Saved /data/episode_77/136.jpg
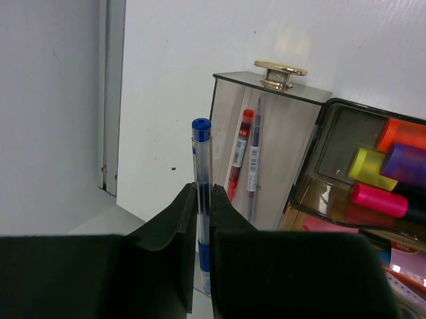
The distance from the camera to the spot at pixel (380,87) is 20 centimeters.
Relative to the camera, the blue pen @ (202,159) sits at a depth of 13 centimeters.
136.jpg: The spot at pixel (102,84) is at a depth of 36 centimeters.
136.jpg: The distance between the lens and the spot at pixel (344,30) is 20 centimeters.
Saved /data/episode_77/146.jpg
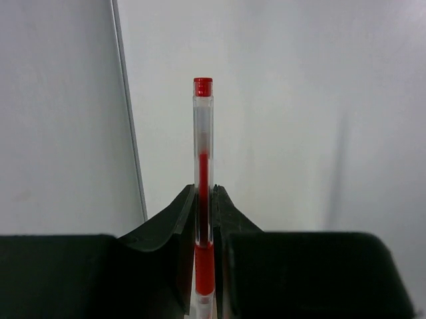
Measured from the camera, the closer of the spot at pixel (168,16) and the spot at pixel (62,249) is the spot at pixel (62,249).
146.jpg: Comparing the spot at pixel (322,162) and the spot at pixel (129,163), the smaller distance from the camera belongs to the spot at pixel (322,162).
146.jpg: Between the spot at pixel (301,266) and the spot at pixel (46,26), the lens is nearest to the spot at pixel (301,266).
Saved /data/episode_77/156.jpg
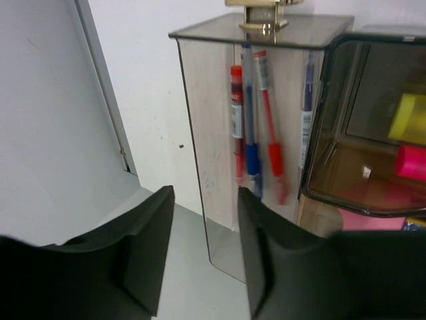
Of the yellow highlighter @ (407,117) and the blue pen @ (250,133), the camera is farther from the blue pen.
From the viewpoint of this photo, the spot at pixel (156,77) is 25 centimeters away.
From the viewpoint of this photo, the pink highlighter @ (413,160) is 13 centimeters away.
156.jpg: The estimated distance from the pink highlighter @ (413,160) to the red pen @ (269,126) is 10 centimeters.
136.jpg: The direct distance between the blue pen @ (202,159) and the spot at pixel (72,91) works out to 30 centimeters.
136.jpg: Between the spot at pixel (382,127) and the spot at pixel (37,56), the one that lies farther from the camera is the spot at pixel (37,56).
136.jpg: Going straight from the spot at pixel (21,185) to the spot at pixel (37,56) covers 17 centimeters.
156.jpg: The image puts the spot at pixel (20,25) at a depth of 27 centimeters.
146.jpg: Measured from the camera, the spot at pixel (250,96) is 33 centimeters away.
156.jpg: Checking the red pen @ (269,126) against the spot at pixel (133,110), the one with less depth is the red pen @ (269,126).
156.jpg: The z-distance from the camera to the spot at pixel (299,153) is 21 centimeters.
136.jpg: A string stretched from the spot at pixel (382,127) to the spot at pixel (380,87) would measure 3 centimeters.
